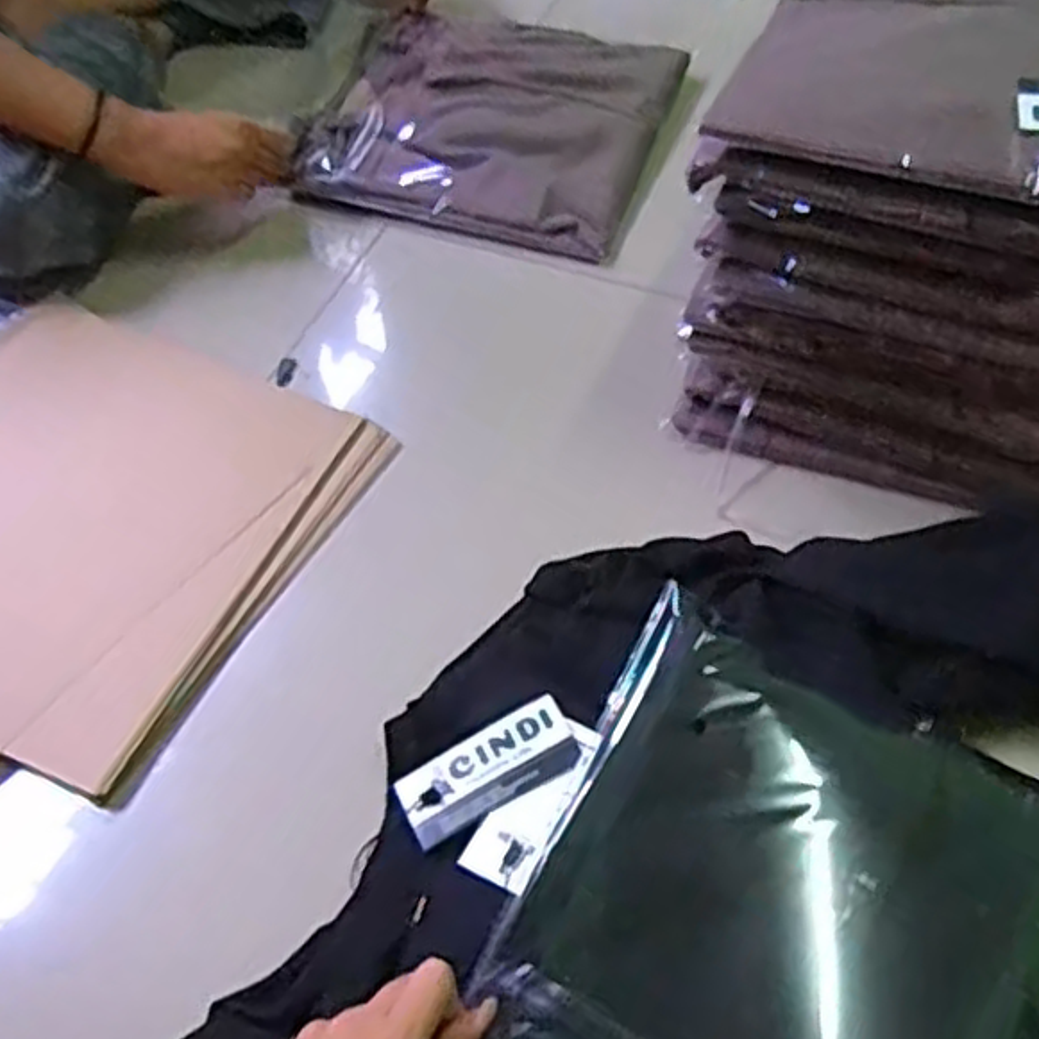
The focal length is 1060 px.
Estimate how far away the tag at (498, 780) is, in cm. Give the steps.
Opposite edges: (404, 818), (573, 721)
Physical size ≈ 9.7 cm
Apparent size = √((573 − 404)² + (818 − 721)²) = 195 px
Depth = focal length × physical size / apparent size = 1060 × 9.7 / 195 = 52.7 cm
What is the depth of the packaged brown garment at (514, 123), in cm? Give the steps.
Opposite edges: (301, 123), (634, 198)
Physical size ≈ 27.9 cm
Apparent size = √((634 − 301)² + (198 − 123)²) = 341 px
Depth = focal length × physical size / apparent size = 1060 × 27.9 / 341 = 86.7 cm
